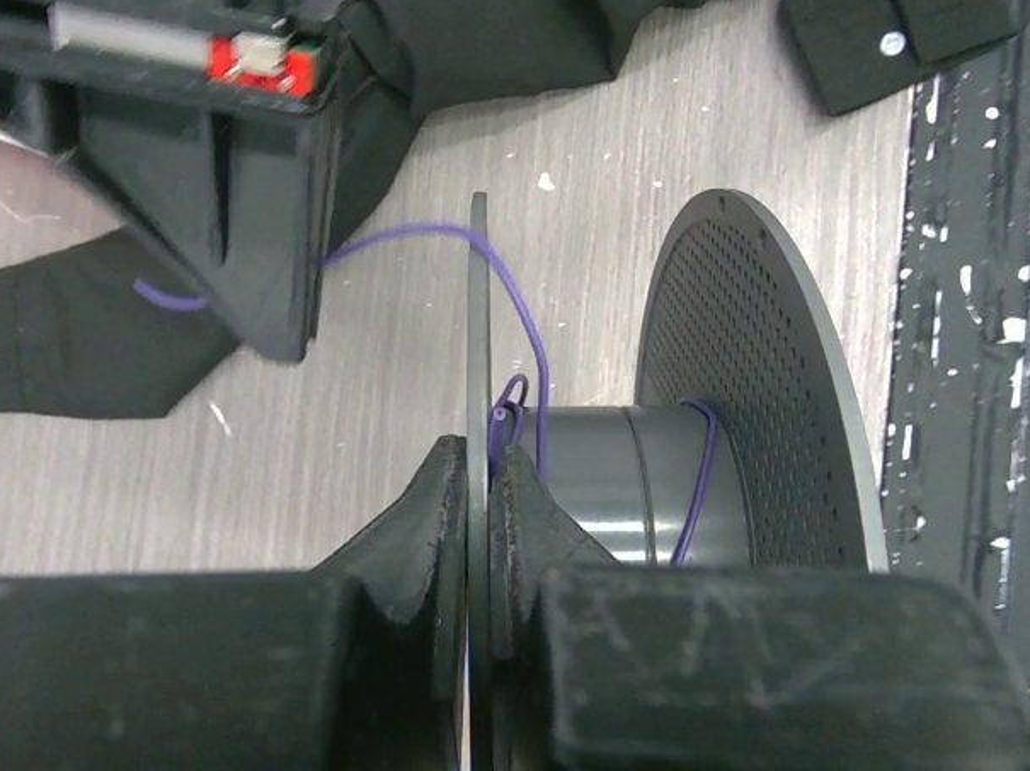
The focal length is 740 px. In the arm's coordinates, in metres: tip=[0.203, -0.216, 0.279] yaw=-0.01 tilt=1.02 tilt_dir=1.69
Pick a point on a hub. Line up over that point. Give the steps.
Hub: pixel (618, 485)
Going straight down, the gripper lands at: (584, 463)
Error right in the image: about 0.027 m
Error up in the image: about -0.007 m
Image right, in the arm's axes = (cos(yaw), sin(yaw)) = (cos(-0.01), sin(-0.01)) = (1.000, -0.010)
Image up, in the arm's axes = (-sin(yaw), cos(yaw)) = (0.010, 1.000)
Move = error right * image right + error up * image up = 0.027 * (1.000, -0.010) + (-0.007) * (0.010, 1.000) = (0.027, -0.007) m
Goal = tip + move = (0.203, -0.216) + (0.027, -0.007) = (0.230, -0.223) m
Length of the move = sqrt(0.027^2 + (-0.007)^2) = 0.028 m
Lined up before the move (within 0.02 m)? 0.028 >= 0.02, so no
